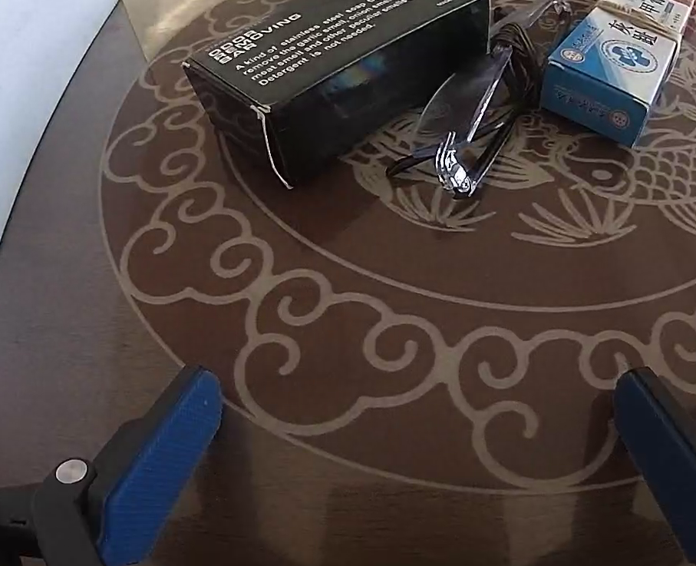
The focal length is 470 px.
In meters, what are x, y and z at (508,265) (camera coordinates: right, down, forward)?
(0.046, -0.005, 0.130)

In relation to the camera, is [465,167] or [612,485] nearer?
[612,485]

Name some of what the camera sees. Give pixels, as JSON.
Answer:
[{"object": "rubber band", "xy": [640, 18]}]

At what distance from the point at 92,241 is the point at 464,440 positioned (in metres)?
0.141

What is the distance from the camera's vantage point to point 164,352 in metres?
0.131

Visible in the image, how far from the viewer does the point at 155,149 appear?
0.175 metres

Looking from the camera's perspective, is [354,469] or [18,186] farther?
[18,186]

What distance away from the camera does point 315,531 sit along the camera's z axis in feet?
0.338

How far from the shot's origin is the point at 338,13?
149 millimetres

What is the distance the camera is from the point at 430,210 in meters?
0.143

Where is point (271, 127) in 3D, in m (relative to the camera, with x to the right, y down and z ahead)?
(-0.023, -0.043, 0.127)

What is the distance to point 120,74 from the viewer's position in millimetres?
213

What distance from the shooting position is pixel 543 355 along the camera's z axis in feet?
0.380

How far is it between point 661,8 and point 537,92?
0.309 feet

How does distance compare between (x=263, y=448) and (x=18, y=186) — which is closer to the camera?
(x=263, y=448)

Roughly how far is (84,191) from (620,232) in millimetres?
200

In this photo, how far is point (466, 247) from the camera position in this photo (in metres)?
0.135

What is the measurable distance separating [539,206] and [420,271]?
4.5 cm
